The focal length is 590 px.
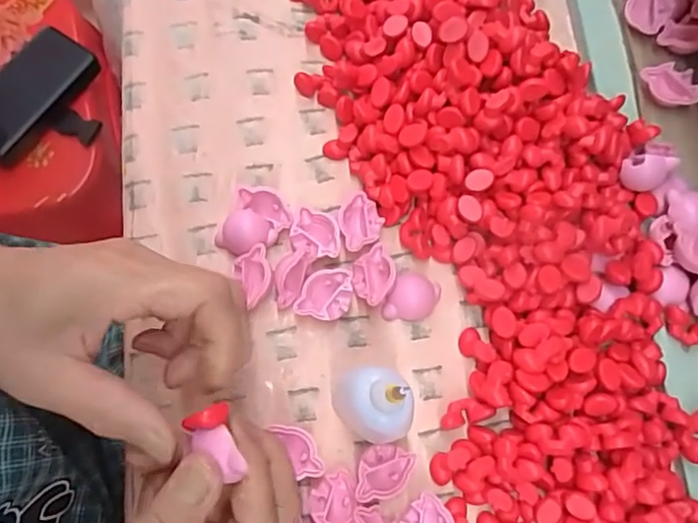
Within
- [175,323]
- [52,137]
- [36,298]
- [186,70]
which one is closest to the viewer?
[36,298]

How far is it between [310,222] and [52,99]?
43.0 cm

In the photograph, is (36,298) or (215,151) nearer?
(36,298)

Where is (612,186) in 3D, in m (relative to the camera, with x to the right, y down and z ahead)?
(0.162, -0.045, 0.377)

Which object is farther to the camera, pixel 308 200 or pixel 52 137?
pixel 52 137

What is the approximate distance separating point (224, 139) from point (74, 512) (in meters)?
0.24

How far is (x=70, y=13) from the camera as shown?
2.338 ft

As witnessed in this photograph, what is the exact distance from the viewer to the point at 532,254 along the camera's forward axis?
35.7cm

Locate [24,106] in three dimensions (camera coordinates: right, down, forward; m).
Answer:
(-0.346, -0.163, 0.628)

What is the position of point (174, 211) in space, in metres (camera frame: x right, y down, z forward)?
(-0.110, -0.031, 0.369)

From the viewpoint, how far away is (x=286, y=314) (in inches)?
13.92

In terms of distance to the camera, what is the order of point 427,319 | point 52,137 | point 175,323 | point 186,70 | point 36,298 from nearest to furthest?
point 36,298, point 175,323, point 427,319, point 186,70, point 52,137

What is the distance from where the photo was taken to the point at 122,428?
232 mm

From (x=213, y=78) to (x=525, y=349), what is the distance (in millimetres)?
262

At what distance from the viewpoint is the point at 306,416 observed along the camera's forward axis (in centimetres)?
33.6

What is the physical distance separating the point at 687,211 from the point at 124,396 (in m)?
0.34

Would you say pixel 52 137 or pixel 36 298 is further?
pixel 52 137

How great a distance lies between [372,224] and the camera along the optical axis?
1.210 feet

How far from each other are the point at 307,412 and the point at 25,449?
145 mm

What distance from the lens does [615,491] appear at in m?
0.32

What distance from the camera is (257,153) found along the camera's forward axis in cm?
38.5

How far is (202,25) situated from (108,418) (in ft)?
0.94

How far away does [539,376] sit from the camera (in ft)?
1.08
